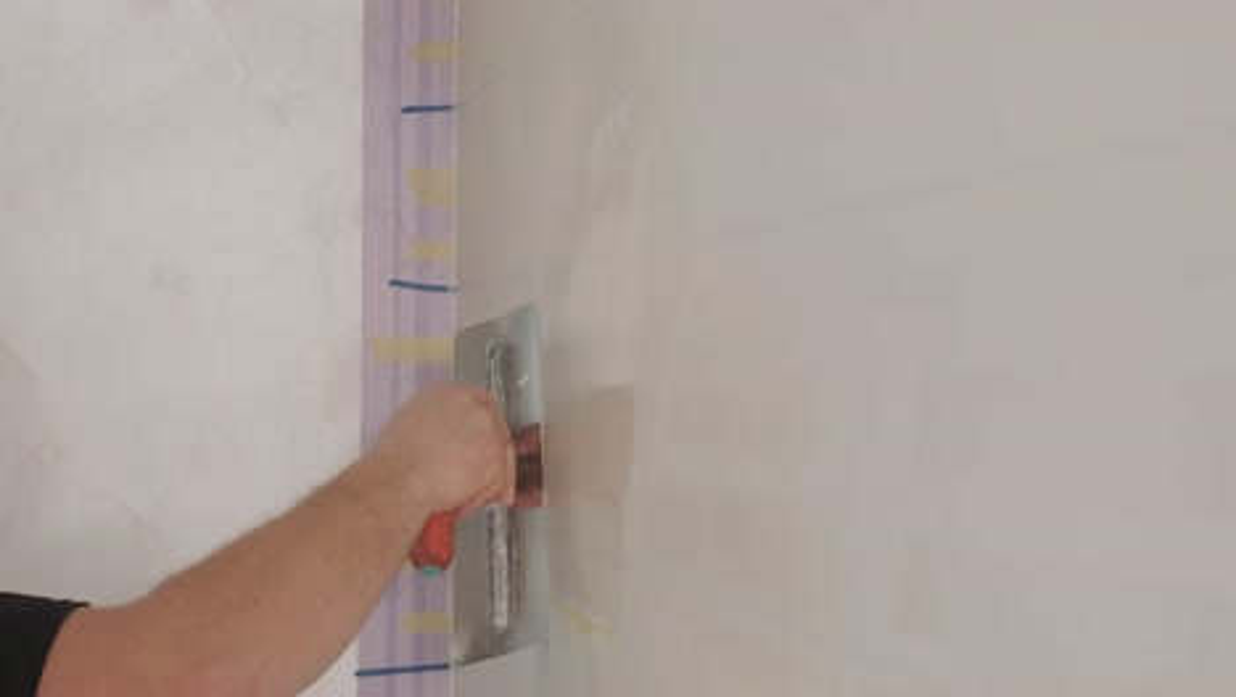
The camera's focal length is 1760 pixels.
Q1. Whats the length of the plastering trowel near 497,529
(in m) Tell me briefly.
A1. Lengthwise, the plastering trowel near 497,529 comes in at around 0.27 m.

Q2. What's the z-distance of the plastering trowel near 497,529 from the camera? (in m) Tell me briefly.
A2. Seen from the camera, the plastering trowel near 497,529 lies at a depth of 1.41 m.

